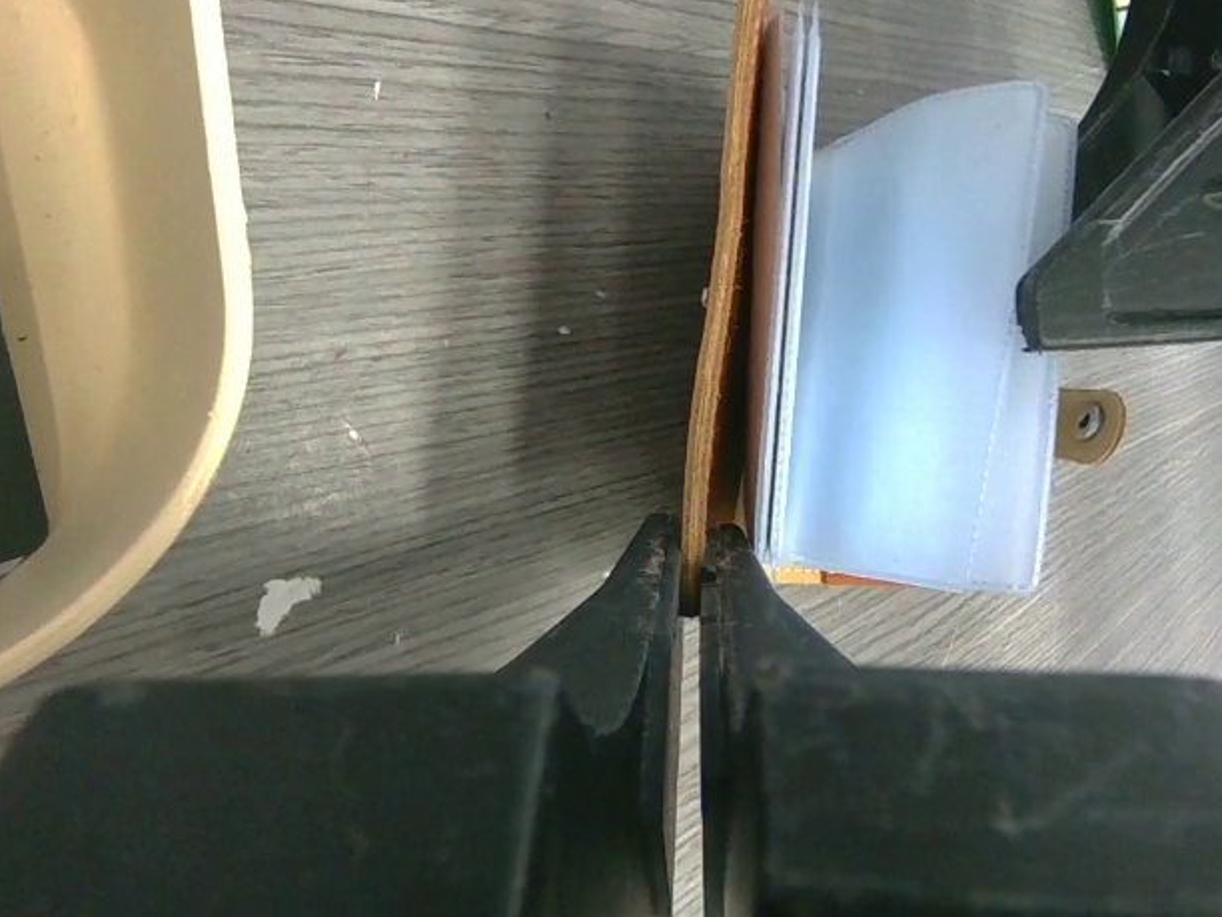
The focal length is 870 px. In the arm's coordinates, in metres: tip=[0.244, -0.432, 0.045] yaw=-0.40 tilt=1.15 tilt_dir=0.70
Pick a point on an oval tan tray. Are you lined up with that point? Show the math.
Oval tan tray: at (80, 36)
Spot straight below the gripper: (589, 542)
Offset right in the picture ≈ -0.087 m
Offset up in the picture ≈ 0.063 m
Picture right, in the arm's axes = (cos(yaw), sin(yaw)) = (cos(-0.40), sin(-0.40)) = (0.921, -0.389)
Picture up, in the arm's axes = (-sin(yaw), cos(yaw)) = (0.389, 0.921)
Move = offset right * picture right + offset up * picture up = -0.087 * (0.921, -0.389) + 0.063 * (0.389, 0.921) = (-0.056, 0.092) m
Target = tip + move = (0.244, -0.432) + (-0.056, 0.092) = (0.188, -0.340) m
Length of the move = sqrt((-0.056)^2 + 0.092^2) = 0.108 m
Lined up (within 0.02 m)? 0.108 >= 0.02, so no
